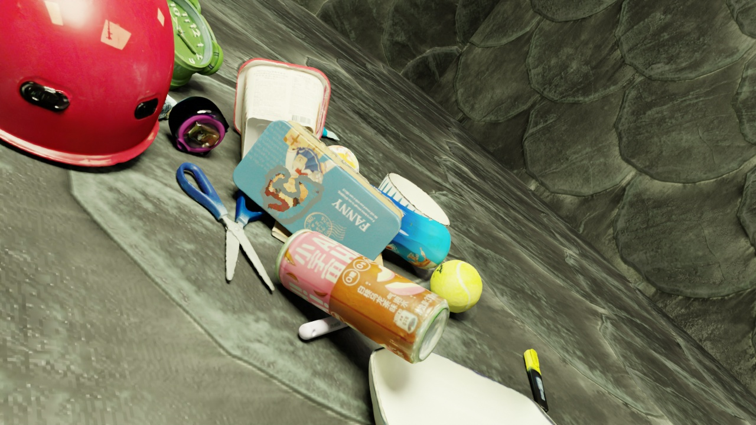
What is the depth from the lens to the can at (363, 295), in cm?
45.7
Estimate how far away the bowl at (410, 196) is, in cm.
79.4
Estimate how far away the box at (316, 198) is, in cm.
56.3
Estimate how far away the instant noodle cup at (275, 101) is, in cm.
66.4
